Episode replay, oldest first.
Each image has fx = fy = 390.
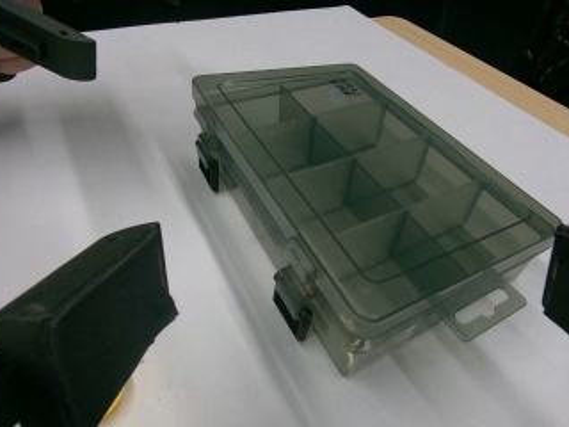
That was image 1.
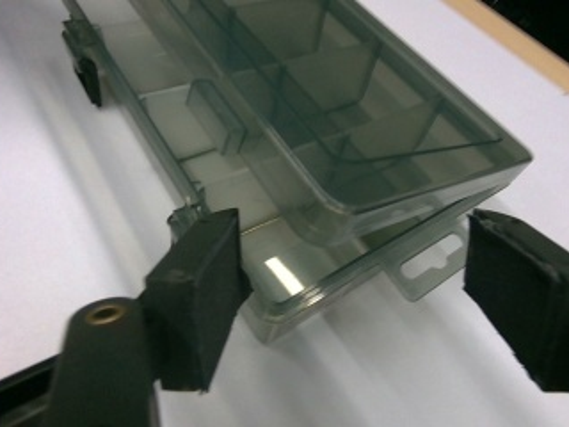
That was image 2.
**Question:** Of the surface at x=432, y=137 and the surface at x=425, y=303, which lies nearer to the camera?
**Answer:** surface at x=425, y=303

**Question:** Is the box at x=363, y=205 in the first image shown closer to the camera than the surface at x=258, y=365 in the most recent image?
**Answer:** No.

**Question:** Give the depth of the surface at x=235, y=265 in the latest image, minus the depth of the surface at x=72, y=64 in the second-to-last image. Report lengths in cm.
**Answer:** -9.4

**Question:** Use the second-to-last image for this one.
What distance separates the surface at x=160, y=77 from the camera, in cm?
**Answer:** 37.0

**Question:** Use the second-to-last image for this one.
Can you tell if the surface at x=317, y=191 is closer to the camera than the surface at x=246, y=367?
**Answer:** No.

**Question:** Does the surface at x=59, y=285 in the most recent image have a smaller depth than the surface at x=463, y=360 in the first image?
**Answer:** Yes.

